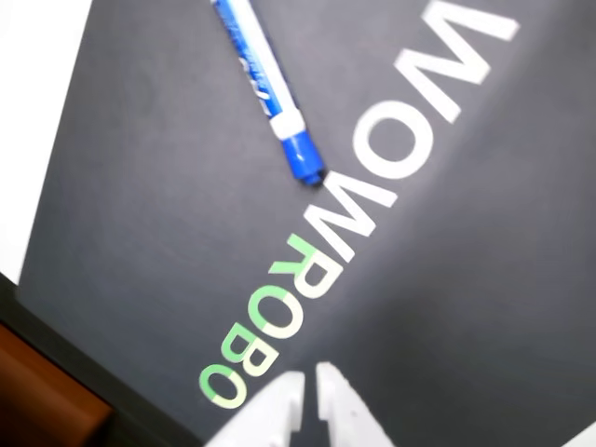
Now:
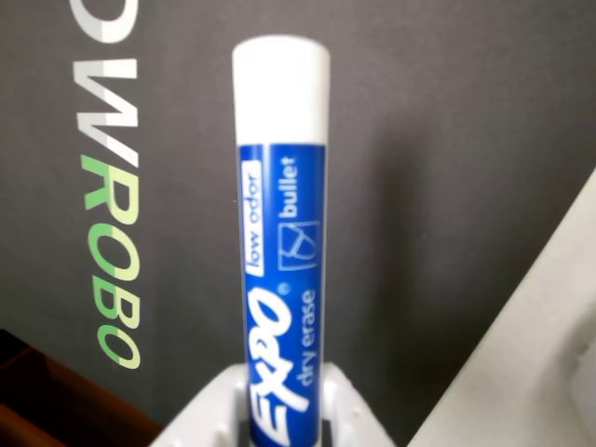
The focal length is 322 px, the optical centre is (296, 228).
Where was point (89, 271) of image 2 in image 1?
[236, 318]
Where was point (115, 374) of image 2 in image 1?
[200, 409]
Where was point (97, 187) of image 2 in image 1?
[292, 260]
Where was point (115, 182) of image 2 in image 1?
[314, 264]
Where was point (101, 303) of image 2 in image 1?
[228, 346]
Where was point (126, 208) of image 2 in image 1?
[313, 285]
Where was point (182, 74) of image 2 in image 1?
[433, 219]
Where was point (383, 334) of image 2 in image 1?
[499, 431]
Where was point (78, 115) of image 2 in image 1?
[311, 207]
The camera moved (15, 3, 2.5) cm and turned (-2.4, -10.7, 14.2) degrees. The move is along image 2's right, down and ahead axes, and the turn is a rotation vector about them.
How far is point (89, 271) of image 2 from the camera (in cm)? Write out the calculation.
Match in image 1: (236, 318)
Lens distortion: small
Corrected for the turn = (236, 318) rotated by (2.4, 10.7, -14.2) degrees = (318, 307)
Disparity in x = 318 - 89 = 229 px
Pixels from centre = 318 - 296 = 22 px
Depth = (focal length · move right - pixels from centre · move ahead) / disparity = (322 · 15 - 22 · 2.5) / 229 = (4830 - 55) / 229 = 4775 / 229 = 20.9 cm
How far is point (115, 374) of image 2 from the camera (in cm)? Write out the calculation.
Match in image 1: (200, 409)
Lens distortion: small
Corrected for the turn = (200, 409) rotated by (2.4, 10.7, -14.2) degrees = (306, 397)
Disparity in x = 306 - 115 = 191 px
Pixels from centre = 306 - 296 = 10 px
Depth = (focal length · move right - pixels from centre · move ahead) / disparity = (322 · 15 - 10 · 2.5) / 191 = (4830 - 25) / 191 = 4805 / 191 = 25.2 cm
